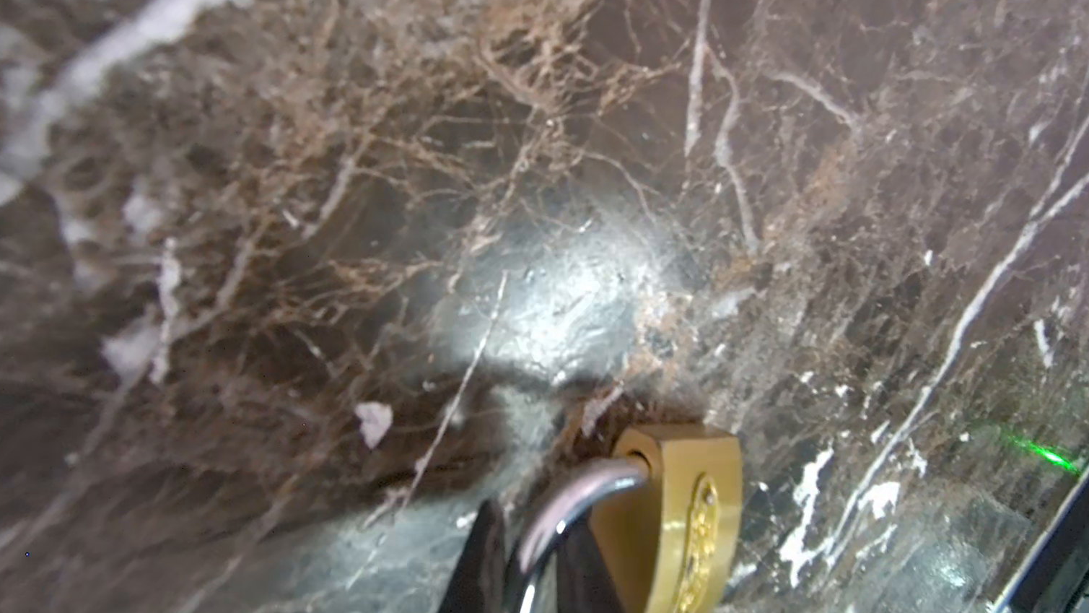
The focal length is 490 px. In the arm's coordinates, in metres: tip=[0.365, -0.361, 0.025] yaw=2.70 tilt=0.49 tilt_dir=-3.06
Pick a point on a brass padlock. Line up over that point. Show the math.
Brass padlock: pixel (668, 526)
Going straight down, the gripper lands at: (495, 484)
Error right in the picture ≈ 0.029 m
Error up in the picture ≈ -0.003 m
Picture right, in the arm's axes = (cos(yaw), sin(yaw)) = (cos(2.70), sin(2.70)) = (-0.904, 0.427)
Picture up, in the arm's axes = (-sin(yaw), cos(yaw)) = (-0.427, -0.904)
Move = error right × picture right + error up × picture up = 0.029 × (-0.904, 0.427) + (-0.003) × (-0.427, -0.904) = (-0.025, 0.015) m
Target = tip + move = (0.365, -0.361) + (-0.025, 0.015) = (0.340, -0.346) m
Distance to move = √((-0.025)² + 0.015²) = 0.029 m
Lined up already (within 0.02 m)? 0.029 ≥ 0.02, so no
